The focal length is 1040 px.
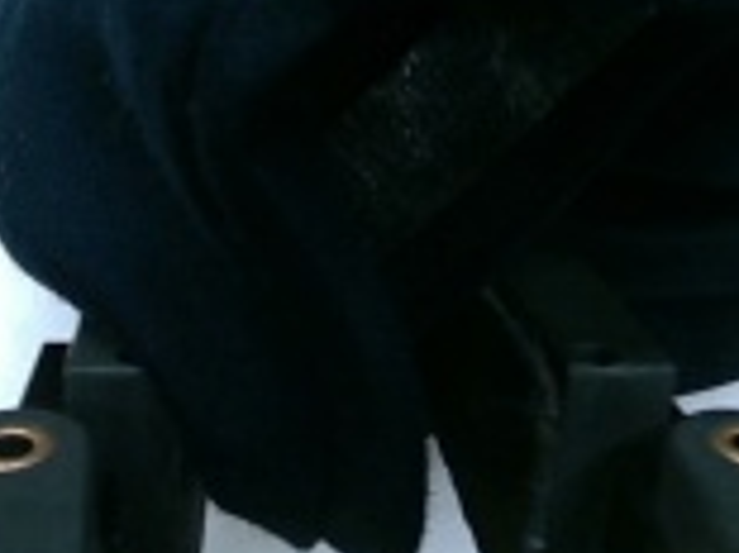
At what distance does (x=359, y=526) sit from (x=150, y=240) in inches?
1.17

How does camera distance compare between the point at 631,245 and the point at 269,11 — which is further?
the point at 631,245

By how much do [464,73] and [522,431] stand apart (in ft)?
0.093

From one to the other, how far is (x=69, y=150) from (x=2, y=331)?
0.350 feet

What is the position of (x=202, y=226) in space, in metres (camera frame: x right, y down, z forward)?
(-0.013, -0.004, 0.077)

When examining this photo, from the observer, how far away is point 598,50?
0.079 metres

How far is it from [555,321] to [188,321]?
0.095 feet

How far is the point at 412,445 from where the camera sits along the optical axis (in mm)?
82

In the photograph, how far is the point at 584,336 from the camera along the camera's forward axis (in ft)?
0.270

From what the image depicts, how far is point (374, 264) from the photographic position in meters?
0.081

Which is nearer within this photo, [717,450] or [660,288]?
[717,450]

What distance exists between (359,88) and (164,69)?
0.050ft

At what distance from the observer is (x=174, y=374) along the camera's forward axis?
8.0 cm

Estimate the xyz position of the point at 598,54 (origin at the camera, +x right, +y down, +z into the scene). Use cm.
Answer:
(1.7, -1.7, 8.0)

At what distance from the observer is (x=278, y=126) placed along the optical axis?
0.244 ft

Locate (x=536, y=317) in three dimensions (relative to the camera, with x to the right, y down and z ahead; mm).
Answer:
(13, 3, 84)

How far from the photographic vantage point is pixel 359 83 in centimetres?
7.9

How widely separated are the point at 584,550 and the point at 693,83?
0.038 meters

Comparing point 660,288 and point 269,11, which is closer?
point 269,11

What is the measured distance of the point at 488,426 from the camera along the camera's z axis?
0.295 feet

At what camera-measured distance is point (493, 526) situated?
0.292 ft
